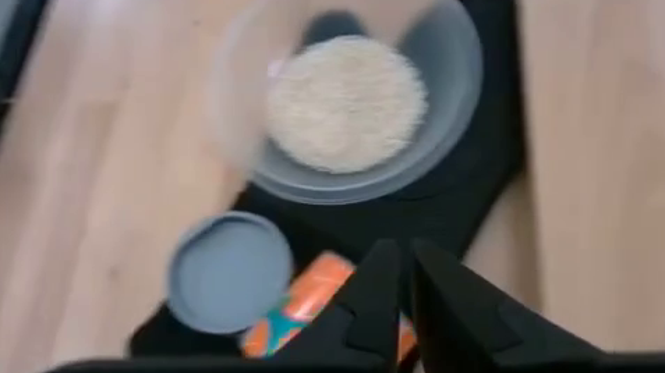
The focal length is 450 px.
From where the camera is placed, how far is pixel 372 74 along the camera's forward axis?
0.295 meters

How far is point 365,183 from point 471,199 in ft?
0.245

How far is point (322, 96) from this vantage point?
0.963 feet

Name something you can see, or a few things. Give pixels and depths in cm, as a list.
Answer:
- orange can (306,302): 20.1 cm

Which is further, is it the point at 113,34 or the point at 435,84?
the point at 113,34

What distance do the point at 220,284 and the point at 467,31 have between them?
19.3 centimetres

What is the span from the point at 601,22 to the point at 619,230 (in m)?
0.126

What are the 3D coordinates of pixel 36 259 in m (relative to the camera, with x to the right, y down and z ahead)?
(-0.203, 0.050, 0.325)

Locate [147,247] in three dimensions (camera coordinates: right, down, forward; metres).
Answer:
(-0.123, 0.041, 0.311)

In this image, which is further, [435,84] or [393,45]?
[393,45]

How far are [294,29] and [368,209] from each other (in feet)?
0.435

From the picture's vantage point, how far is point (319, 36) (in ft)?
1.025

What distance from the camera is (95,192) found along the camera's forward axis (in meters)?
0.334

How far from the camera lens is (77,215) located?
1.085 ft

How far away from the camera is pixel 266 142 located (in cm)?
28.6

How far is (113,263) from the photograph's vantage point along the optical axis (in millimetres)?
311

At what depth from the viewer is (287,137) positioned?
11.32 inches

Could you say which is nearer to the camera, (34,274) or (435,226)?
(435,226)
